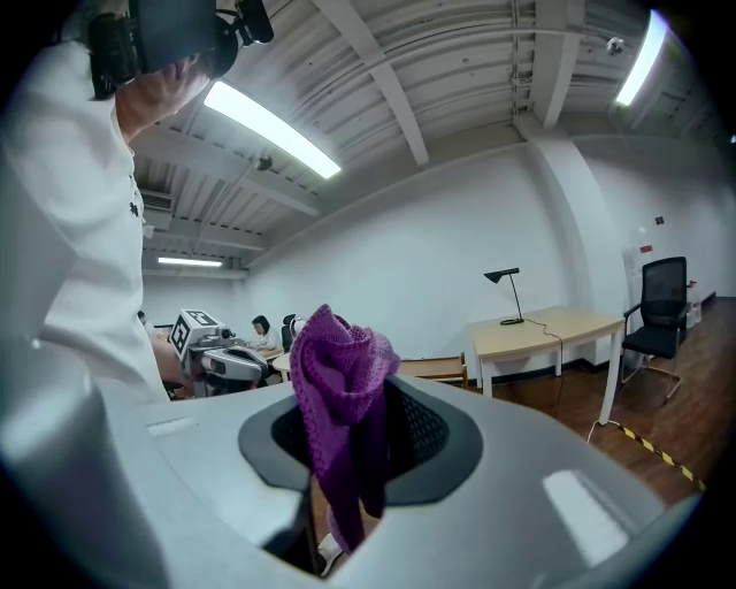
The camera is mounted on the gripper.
Q: distance between the cloth at pixel (339, 403) and the point at (445, 222)? In cm, please. Roughly is fine. Write numbers in words. -> One hundred ninety-four centimetres.
Let me know the depth of the point at (375, 323). In cm, please. Roughly is fine. Write numbers in words. -> Two hundred three centimetres.
